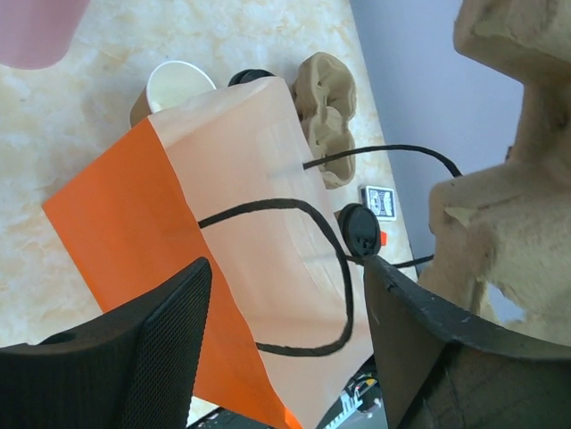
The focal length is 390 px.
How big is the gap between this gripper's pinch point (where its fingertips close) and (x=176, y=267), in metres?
0.13

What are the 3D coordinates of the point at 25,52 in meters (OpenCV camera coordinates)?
(-0.254, -0.158, 0.373)

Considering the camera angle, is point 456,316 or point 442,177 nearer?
point 456,316

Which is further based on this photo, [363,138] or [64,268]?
[363,138]

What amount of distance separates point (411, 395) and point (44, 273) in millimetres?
403

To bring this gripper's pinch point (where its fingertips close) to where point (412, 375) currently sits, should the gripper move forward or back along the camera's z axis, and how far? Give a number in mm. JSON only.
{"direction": "back", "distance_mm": 58}

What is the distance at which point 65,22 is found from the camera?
35.4 centimetres

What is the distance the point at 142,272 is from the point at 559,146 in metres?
0.27

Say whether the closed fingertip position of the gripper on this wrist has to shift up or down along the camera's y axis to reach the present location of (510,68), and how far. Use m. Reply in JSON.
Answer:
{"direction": "up", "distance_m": 0.065}

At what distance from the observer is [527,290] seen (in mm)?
113

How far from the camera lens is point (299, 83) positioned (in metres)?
0.62

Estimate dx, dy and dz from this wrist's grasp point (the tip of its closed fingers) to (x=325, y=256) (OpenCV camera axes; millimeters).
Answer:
(30, 14, 150)

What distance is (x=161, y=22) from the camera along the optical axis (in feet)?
1.69

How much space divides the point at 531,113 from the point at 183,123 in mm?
167

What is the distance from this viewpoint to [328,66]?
629 millimetres

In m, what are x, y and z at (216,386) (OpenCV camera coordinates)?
(-0.050, 0.124, 0.277)

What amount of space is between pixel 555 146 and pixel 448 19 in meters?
0.74

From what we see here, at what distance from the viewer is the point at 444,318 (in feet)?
0.28

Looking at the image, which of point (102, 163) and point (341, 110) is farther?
point (341, 110)

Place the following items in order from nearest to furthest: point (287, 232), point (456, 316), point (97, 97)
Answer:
1. point (456, 316)
2. point (287, 232)
3. point (97, 97)

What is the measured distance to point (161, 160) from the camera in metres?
0.20

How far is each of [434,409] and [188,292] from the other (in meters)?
0.07

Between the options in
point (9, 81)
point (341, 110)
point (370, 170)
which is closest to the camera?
point (9, 81)

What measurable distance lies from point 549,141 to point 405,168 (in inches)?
29.24

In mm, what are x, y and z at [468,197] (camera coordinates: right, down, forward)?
(69, -7, 145)

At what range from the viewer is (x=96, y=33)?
1.498 ft

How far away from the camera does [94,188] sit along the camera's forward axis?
0.28 metres
